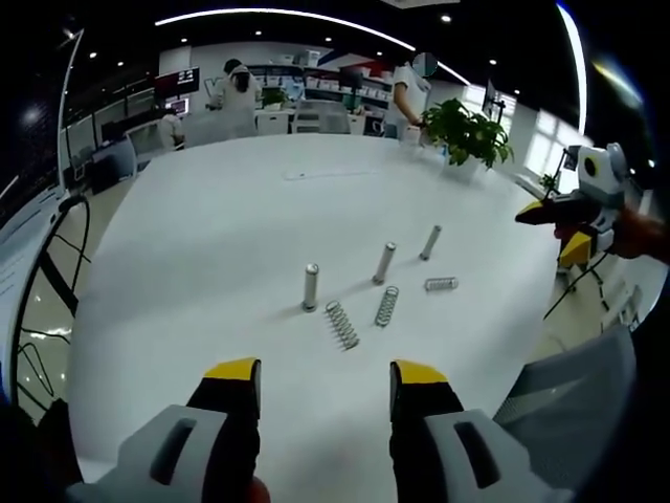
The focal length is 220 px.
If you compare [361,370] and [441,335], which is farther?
[441,335]

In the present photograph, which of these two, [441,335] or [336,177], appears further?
[336,177]

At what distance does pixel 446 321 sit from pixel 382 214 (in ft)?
0.81

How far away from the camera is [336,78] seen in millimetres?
3981

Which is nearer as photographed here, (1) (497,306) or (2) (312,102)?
(1) (497,306)

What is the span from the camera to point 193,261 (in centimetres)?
26.6

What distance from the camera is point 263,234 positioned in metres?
0.33

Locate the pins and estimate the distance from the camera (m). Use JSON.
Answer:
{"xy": [385, 262], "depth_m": 0.251}

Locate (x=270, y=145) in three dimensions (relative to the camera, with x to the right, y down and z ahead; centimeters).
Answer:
(-23.2, -46.1, 76.9)

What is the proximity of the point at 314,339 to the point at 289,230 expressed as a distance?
188 mm

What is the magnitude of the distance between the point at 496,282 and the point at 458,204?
307 millimetres

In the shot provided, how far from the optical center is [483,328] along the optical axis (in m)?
0.23

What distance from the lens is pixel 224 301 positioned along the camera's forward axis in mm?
227

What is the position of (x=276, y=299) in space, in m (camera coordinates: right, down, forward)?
(-0.058, 0.042, 0.240)

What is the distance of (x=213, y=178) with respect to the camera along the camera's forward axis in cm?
48.3

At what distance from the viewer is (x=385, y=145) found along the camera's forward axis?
1.02 metres

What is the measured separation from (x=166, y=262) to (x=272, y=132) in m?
2.86

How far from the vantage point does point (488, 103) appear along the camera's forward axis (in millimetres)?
1217
